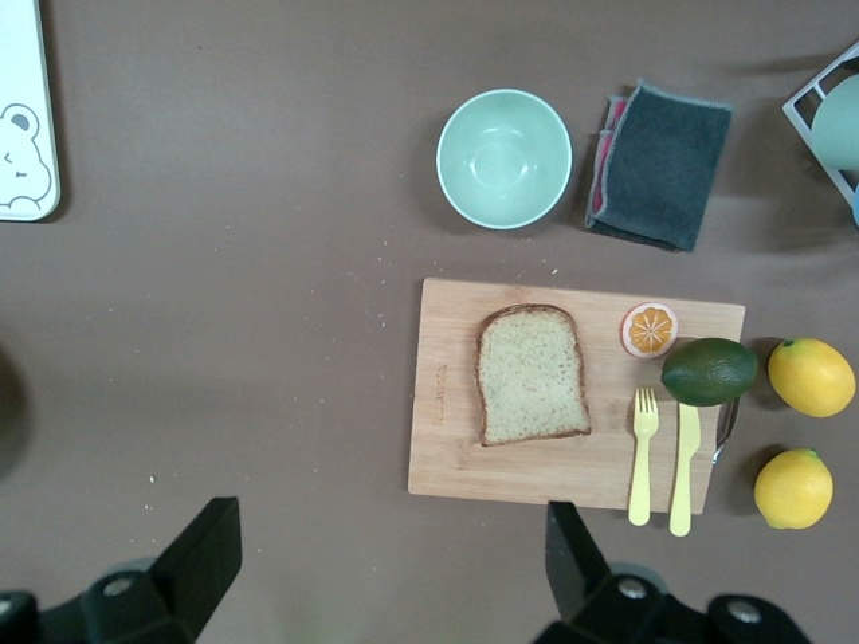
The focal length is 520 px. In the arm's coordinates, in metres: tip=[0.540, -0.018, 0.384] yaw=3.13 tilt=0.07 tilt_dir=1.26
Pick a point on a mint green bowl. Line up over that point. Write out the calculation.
Mint green bowl: pixel (505, 148)
Going straight down, the gripper lands at: (426, 316)
Error right in the picture ≈ 0.077 m
Error up in the picture ≈ 0.163 m
Picture right, in the arm's axes = (cos(yaw), sin(yaw)) = (cos(3.13), sin(3.13)) = (-1.000, 0.012)
Picture up, in the arm's axes = (-sin(yaw), cos(yaw)) = (-0.012, -1.000)
Move = error right · picture right + error up · picture up = 0.077 · (-1.000, 0.012) + 0.163 · (-0.012, -1.000) = (-0.079, -0.162) m
Target = tip + move = (0.540, -0.018) + (-0.079, -0.162) = (0.461, -0.180) m
Length of the move = √((-0.079)² + (-0.162)²) = 0.180 m
Lined up before moving (within 0.02 m)? 0.180 ≥ 0.02, so no
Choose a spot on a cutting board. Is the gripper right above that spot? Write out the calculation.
Cutting board: pixel (585, 470)
Going straight down, the gripper lands at: (426, 316)
Error right in the picture ≈ 0.171 m
Error up in the picture ≈ -0.172 m
Picture right, in the arm's axes = (cos(yaw), sin(yaw)) = (cos(3.13), sin(3.13)) = (-1.000, 0.012)
Picture up, in the arm's axes = (-sin(yaw), cos(yaw)) = (-0.012, -1.000)
Move = error right · picture right + error up · picture up = 0.171 · (-1.000, 0.012) + (-0.172) · (-0.012, -1.000) = (-0.169, 0.174) m
Target = tip + move = (0.540, -0.018) + (-0.169, 0.174) = (0.371, 0.156) m
Length of the move = √((-0.169)² + 0.174²) = 0.243 m
Lined up (within 0.02 m)? 0.243 ≥ 0.02, so no
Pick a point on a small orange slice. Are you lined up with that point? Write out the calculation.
Small orange slice: pixel (648, 332)
Going straight down, the gripper lands at: (426, 316)
Error right in the picture ≈ 0.225 m
Error up in the picture ≈ -0.017 m
Picture right, in the arm's axes = (cos(yaw), sin(yaw)) = (cos(3.13), sin(3.13)) = (-1.000, 0.012)
Picture up, in the arm's axes = (-sin(yaw), cos(yaw)) = (-0.012, -1.000)
Move = error right · picture right + error up · picture up = 0.225 · (-1.000, 0.012) + (-0.017) · (-0.012, -1.000) = (-0.225, 0.020) m
Target = tip + move = (0.540, -0.018) + (-0.225, 0.020) = (0.315, 0.002) m
Length of the move = √((-0.225)² + 0.020²) = 0.226 m
Lined up (within 0.02 m)? 0.226 ≥ 0.02, so no
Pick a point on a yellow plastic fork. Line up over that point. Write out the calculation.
Yellow plastic fork: pixel (646, 421)
Going straight down, the gripper lands at: (426, 316)
Error right in the picture ≈ 0.227 m
Error up in the picture ≈ -0.111 m
Picture right, in the arm's axes = (cos(yaw), sin(yaw)) = (cos(3.13), sin(3.13)) = (-1.000, 0.012)
Picture up, in the arm's axes = (-sin(yaw), cos(yaw)) = (-0.012, -1.000)
Move = error right · picture right + error up · picture up = 0.227 · (-1.000, 0.012) + (-0.111) · (-0.012, -1.000) = (-0.226, 0.114) m
Target = tip + move = (0.540, -0.018) + (-0.226, 0.114) = (0.314, 0.096) m
Length of the move = √((-0.226)² + 0.114²) = 0.253 m
Lined up before moving (within 0.02 m)? 0.253 ≥ 0.02, so no
